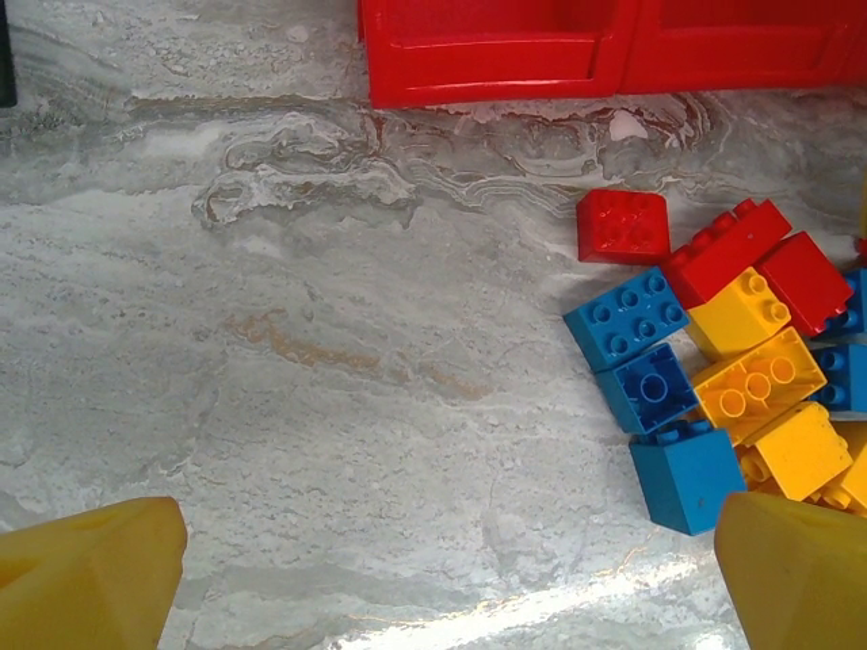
The blue brick located at (612,328) has a width of 3.1 cm.
The longest measurement of the blue brick located at (612,328) is around 5.1 cm.
The red lego located at (621,224) is roughly 4.3 cm across.
From the image, the width of the blue lego located at (687,470) is estimated at 4.3 cm.
Measured in 3D, the distance from the blue lego located at (687,470) to the red lego located at (621,224) is 11.6 cm.
